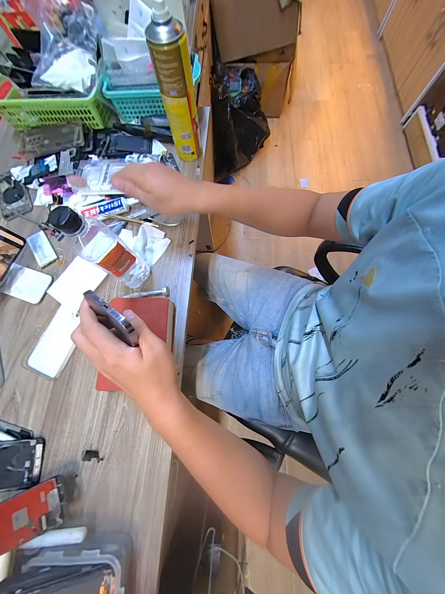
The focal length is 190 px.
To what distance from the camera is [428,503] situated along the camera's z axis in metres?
0.150

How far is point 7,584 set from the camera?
245 millimetres

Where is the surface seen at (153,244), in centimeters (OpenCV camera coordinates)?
(-15.1, -11.5, 42.6)

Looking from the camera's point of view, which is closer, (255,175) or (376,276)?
(376,276)

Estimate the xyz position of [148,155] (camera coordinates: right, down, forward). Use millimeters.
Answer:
(-184, -349, 482)

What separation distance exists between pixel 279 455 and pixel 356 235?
23.26 inches

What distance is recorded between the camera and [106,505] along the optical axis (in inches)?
12.56

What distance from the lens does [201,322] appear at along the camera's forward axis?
3.731ft

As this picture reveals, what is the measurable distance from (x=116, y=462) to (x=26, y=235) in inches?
20.79

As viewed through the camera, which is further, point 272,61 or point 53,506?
point 272,61

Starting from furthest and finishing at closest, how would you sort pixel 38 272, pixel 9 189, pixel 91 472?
pixel 9 189 → pixel 38 272 → pixel 91 472

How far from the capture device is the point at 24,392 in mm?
368

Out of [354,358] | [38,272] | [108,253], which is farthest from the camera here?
[38,272]

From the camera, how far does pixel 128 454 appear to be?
0.336 metres

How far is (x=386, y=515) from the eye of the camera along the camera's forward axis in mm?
164

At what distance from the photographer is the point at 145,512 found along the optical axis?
31.5cm

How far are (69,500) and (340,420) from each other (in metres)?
0.438

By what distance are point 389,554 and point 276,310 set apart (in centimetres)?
39.6

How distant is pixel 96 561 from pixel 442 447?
42.8cm

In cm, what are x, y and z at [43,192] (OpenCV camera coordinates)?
(-43.5, -25.4, 47.3)

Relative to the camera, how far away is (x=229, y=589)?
61.6 centimetres

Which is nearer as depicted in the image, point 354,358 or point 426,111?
point 354,358

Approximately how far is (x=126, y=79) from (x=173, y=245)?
1.313 ft
